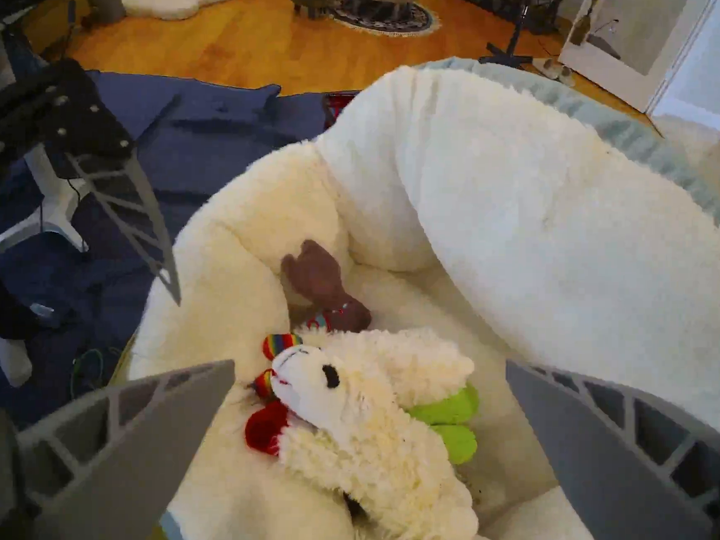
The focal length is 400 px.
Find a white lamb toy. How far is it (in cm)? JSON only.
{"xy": [350, 439], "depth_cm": 22.9}
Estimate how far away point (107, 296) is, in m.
1.189
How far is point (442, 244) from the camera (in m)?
0.359
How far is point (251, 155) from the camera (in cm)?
168.2
